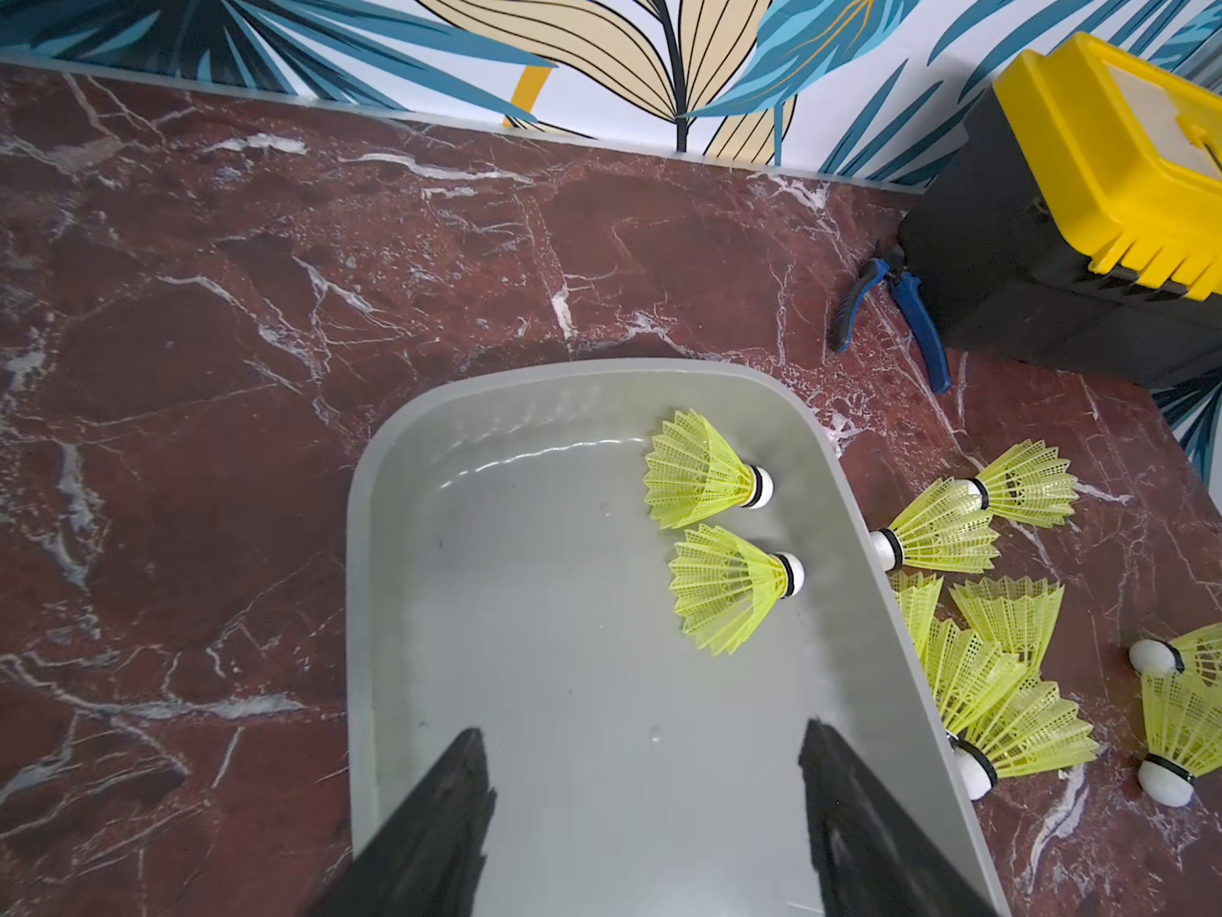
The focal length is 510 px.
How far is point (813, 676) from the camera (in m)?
0.310
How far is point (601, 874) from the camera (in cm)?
24.2
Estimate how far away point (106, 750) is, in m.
0.209
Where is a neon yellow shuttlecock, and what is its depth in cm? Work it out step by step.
Position in the image: (700, 482)
Edges: (660, 524), (729, 446)
Size in the image = sqrt((729 - 660)^2 + (524 - 446)^2) = 104 px
Physical size: about 6.0 cm
Distance from the camera = focal length * physical size / size in the image = 510 * 6.0 / 104 = 29.4 cm
